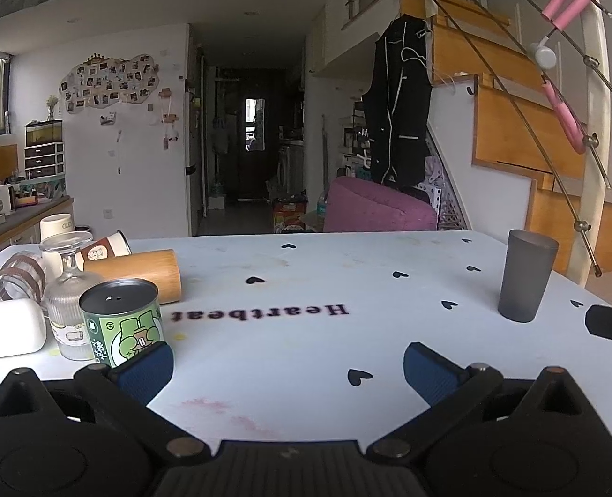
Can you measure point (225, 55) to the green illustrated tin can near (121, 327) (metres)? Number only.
4.047
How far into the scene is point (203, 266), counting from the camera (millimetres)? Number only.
557
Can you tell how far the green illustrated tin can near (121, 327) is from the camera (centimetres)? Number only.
24.4
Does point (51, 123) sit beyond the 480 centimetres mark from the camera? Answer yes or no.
no
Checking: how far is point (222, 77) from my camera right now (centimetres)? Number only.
404.6
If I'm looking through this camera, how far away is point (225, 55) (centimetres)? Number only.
349.9
